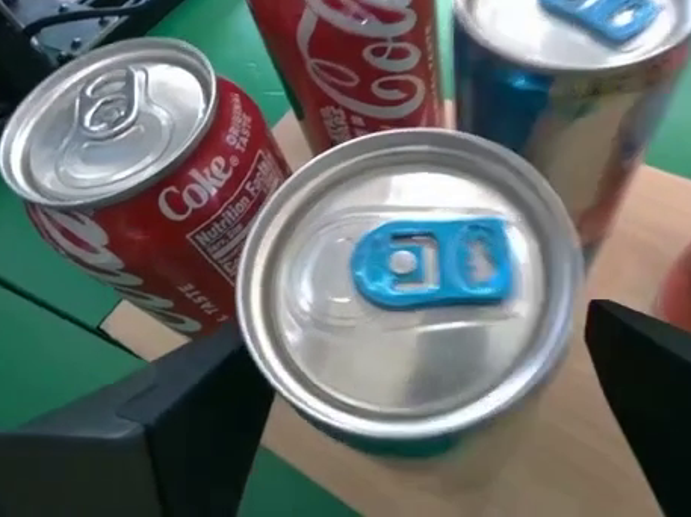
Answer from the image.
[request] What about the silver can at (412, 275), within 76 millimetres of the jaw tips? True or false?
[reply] true
